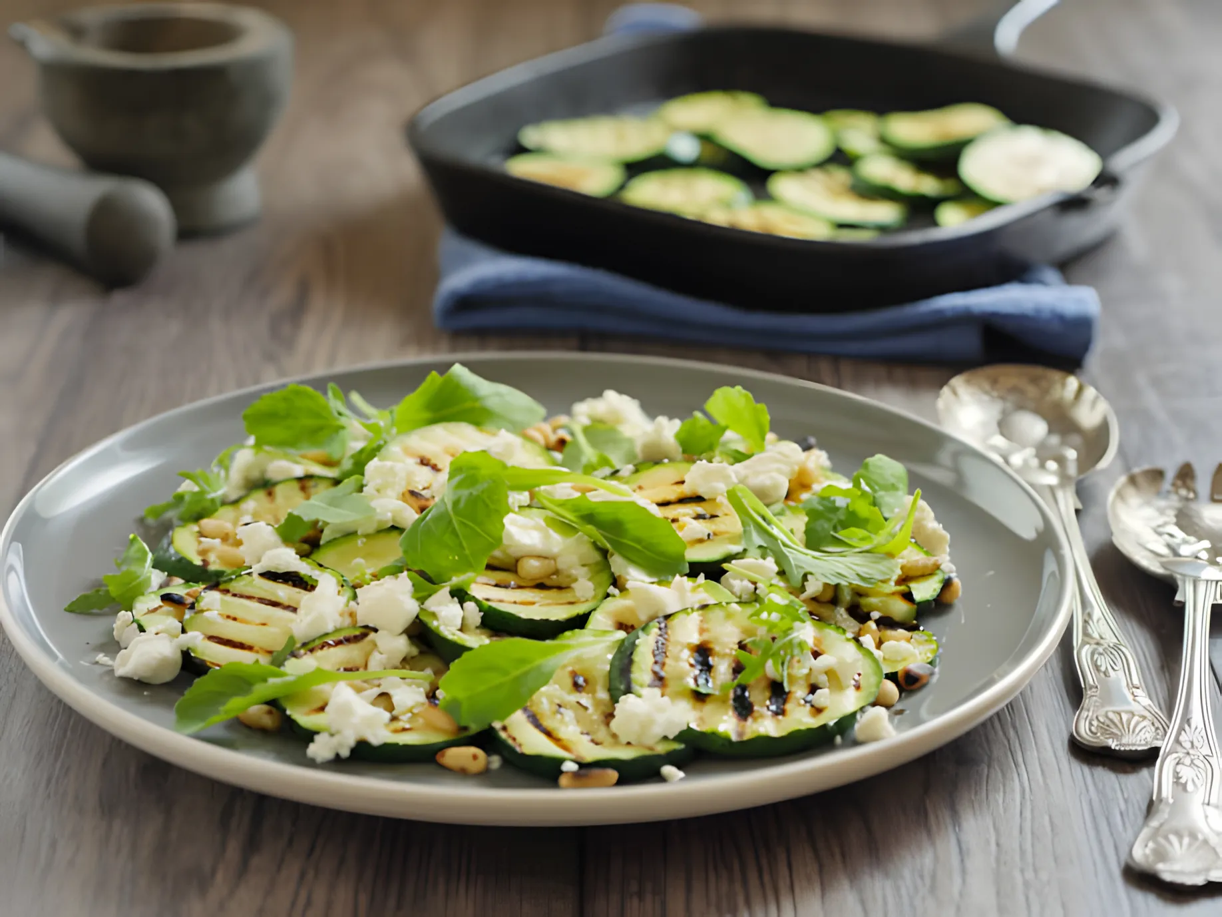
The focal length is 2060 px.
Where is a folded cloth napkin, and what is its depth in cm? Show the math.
Pixel: (682, 317)
Edge pixels: (438, 292), (1093, 331)
Span in pixels = √((1093 − 438)² + (331 − 292)²) = 656 px
Actual span ≈ 22.4 cm
Depth = focal length × actual span ÷ span in pixels = 2060 × 22.4 ÷ 656 = 70.3 cm
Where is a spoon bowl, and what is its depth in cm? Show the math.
Pixel: (1033, 419)
Edge pixels: (941, 391), (1117, 445)
Span in pixels = √((1117 − 941)² + (445 − 391)²) = 184 px
Actual span ≈ 5.6 cm
Depth = focal length × actual span ÷ span in pixels = 2060 × 5.6 ÷ 184 = 62.7 cm
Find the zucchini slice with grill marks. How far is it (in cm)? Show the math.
Pixel: (753, 704)
Edge pixels: (611, 660), (870, 702)
Span in pixels = √((870 − 611)² + (702 − 660)²) = 262 px
Actual span ≈ 6.0 cm
Depth = focal length × actual span ÷ span in pixels = 2060 × 6.0 ÷ 262 = 47.2 cm
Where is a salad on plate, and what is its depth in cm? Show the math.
Pixel: (530, 585)
Edge pixels: (78, 597), (958, 591)
Span in pixels = √((958 − 78)² + (597 − 591)²) = 880 px
Actual span ≈ 21.2 cm
Depth = focal length × actual span ÷ span in pixels = 2060 × 21.2 ÷ 880 = 49.6 cm
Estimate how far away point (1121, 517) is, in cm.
57.9
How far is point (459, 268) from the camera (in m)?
0.73
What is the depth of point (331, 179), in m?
0.88
